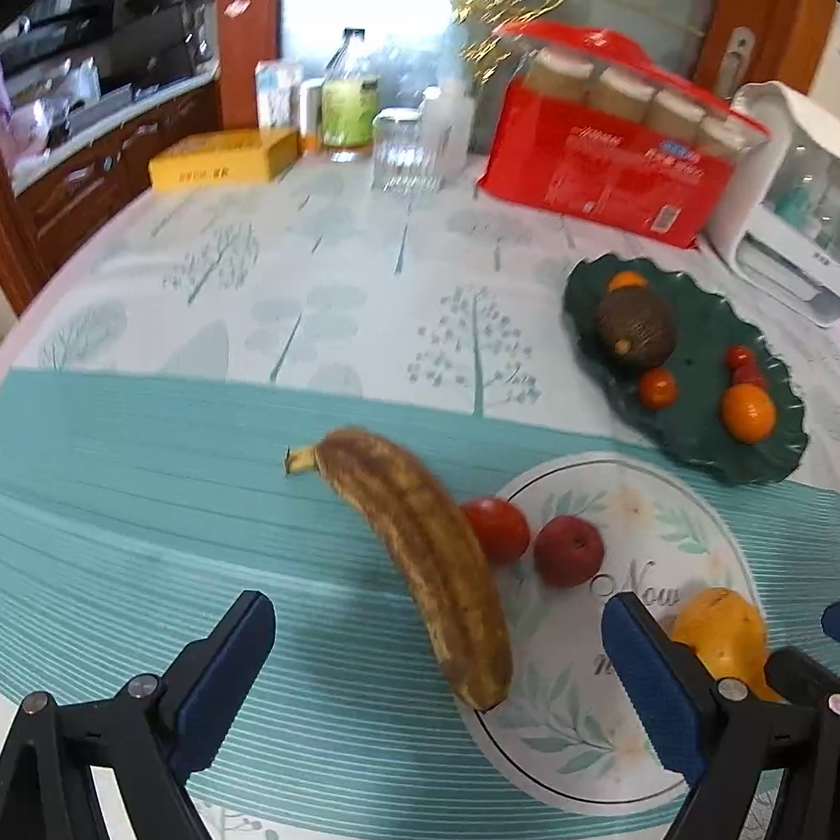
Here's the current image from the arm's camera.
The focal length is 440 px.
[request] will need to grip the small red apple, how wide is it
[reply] approx. 35 mm
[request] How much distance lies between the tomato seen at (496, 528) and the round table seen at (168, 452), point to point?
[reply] approx. 187 mm
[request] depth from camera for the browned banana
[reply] approx. 165 mm
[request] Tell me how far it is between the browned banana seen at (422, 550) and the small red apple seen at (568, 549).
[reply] approx. 70 mm
